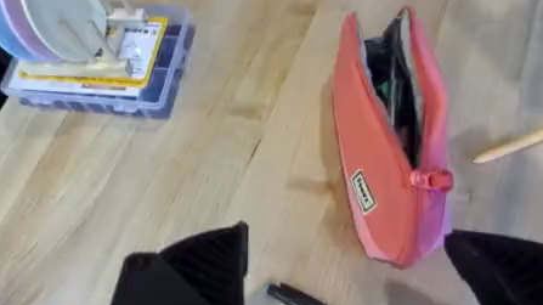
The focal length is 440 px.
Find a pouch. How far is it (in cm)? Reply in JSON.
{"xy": [392, 181], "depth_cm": 34.1}
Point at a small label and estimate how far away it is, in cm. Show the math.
Position in the image: (366, 199)
Endpoints: (354, 174), (371, 211)
Apparent span = sqrt((371 - 354)**2 + (211 - 174)**2) = 41 px
True span ~ 3.7 cm
Depth = focal length * true span / apparent span = 440 * 3.7 / 41 = 39.7 cm
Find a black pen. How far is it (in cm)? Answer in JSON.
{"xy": [290, 295], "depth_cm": 39.3}
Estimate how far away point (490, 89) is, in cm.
44.8
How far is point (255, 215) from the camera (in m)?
0.434
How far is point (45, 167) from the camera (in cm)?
49.1
